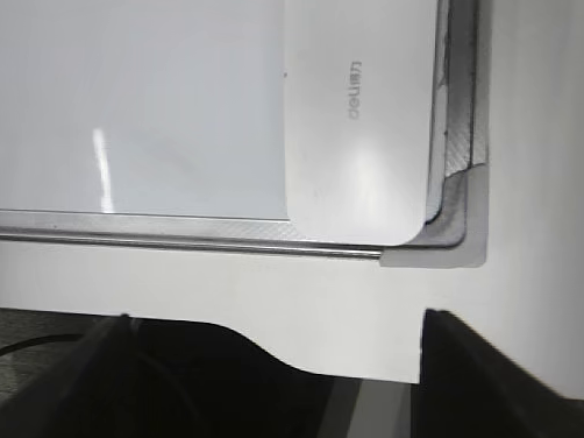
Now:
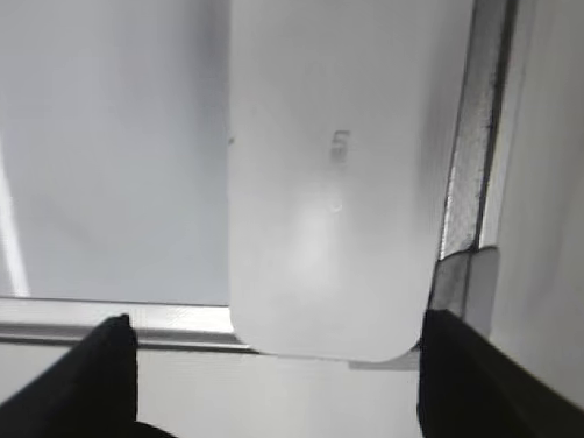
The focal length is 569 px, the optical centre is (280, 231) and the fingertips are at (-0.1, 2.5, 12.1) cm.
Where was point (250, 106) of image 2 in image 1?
[296, 46]
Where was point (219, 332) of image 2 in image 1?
[285, 238]
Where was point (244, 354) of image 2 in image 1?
[305, 256]
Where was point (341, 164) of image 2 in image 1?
[357, 85]
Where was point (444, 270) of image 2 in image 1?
[449, 185]
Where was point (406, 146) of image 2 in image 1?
[401, 70]
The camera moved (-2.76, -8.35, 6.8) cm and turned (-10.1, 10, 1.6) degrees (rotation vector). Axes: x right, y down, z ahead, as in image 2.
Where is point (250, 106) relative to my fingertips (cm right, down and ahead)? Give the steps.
Match in image 1: (296, 46)
Lens distortion: small
With the camera's turn undone = (296, 46) rotated by (10.1, -10, -1.6) degrees = (186, -75)
Disparity in y = -75 - 106 = -181 px
Pixels from centre = -75 - 231 = -306 px
Depth = (focal length × move down - pixels from centre × move ahead) / disparity = (569 × (-8.35) - (-306) × 6.8) / (-181) = (-4751.15 - (-2080.8)) / (-181) = -2670.35 / (-181) = 14.8 cm
Right of the camera = (x - centre x) × depth / focal length = (250 - 280) × 14.8 / 569 = -0.8 cm
Down from the camera = (y - centre y) × depth / focal length = (106 - 231) × 14.8 / 569 = -3.3 cm
From the fingertips = (right, down, depth) - fingertips = (-0.8, -3.3, 14.8) - (-0.1, 2.5, 12.1) = (-0.7, -5.8, 2.7) cm
Between the fingers? no
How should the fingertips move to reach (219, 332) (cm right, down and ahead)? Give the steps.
Match in image 1: (285, 238)
Lens distortion: small
With the camera's turn undone = (285, 238) rotated by (10.1, -10, -1.6) degrees = (183, 137)
Disparity in y = 137 - 332 = -195 px
Pixels from centre = 137 - 231 = -94 px
Depth = (focal length × move down - pixels from centre × move ahead) / disparity = (569 × (-8.35) - (-94) × 6.8) / (-195) = (-4751.15 - (-639.2)) / (-195) = -4111.95 / (-195) = 21.1 cm
Right of the camera = (x - centre x) × depth / focal length = (219 - 280) × 21.1 / 569 = -2.3 cm
Down from the camera = (y - centre y) × depth / focal length = (332 - 231) × 21.1 / 569 = 3.7 cm
From the fingertips = (right, down, depth) - fingertips = (-2.3, 3.7, 21.1) - (-0.1, 2.5, 12.1) = (-2.2, 1.2, 9.0) cm
Between the fingers? no
